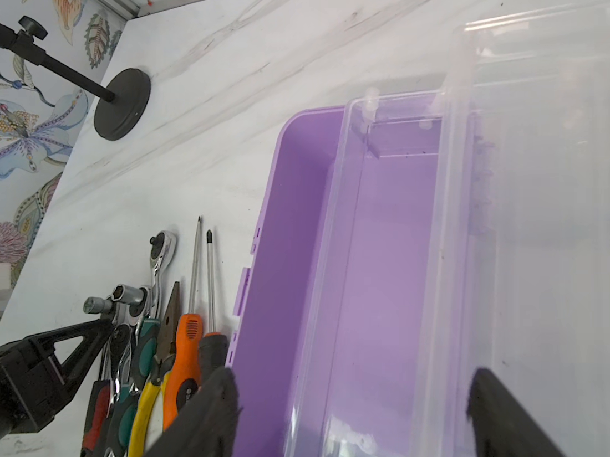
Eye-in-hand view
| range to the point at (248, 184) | 0.41 m |
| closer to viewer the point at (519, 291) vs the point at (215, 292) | the point at (519, 291) |
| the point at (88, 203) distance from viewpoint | 0.58 m |
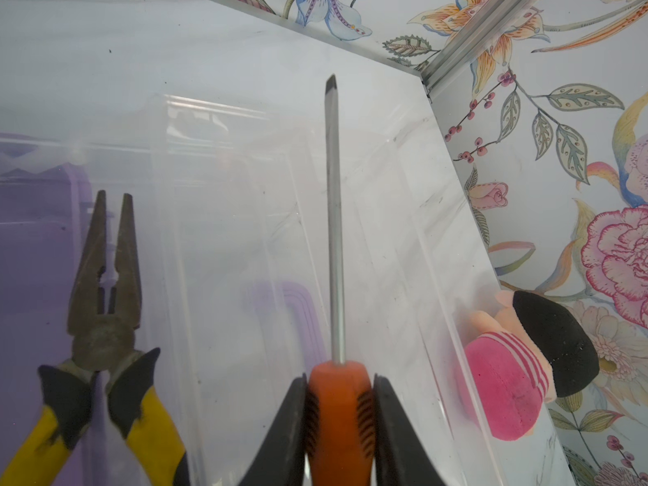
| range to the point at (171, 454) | 0.11 m |
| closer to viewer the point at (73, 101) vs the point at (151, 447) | the point at (151, 447) |
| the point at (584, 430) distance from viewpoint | 0.40 m |
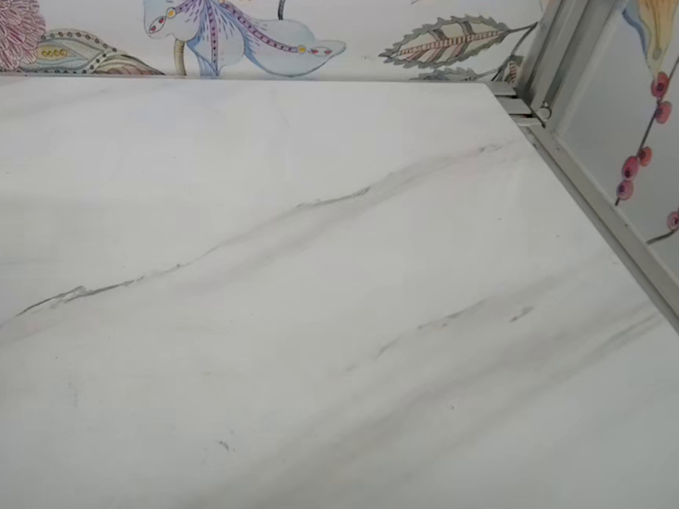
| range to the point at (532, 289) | 0.29 m |
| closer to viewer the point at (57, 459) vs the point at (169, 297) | the point at (57, 459) |
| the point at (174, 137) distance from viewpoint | 0.34 m |
